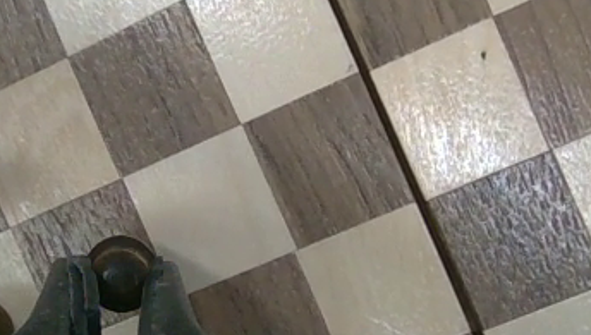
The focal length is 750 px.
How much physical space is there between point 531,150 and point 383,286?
4.2 centimetres

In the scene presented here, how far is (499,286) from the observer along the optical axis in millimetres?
170

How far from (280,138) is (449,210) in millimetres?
39

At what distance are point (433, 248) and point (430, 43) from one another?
0.044 metres

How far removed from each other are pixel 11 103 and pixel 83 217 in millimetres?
32

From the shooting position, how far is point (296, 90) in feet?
0.549

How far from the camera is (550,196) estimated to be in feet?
0.556

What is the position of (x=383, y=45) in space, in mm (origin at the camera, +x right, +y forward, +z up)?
(18, 167, 26)

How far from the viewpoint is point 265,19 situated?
0.166 metres

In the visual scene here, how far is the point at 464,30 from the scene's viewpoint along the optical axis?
0.168 meters

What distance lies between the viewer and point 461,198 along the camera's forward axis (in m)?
0.169

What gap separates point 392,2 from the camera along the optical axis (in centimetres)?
16.7

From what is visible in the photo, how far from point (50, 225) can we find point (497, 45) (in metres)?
0.106

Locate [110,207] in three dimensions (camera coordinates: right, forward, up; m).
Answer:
(-0.043, 0.168, -0.009)

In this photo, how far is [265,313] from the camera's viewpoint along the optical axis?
17.0cm

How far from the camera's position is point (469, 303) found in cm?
17.0

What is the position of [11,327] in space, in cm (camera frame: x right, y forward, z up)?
(-6.8, 16.9, -3.8)
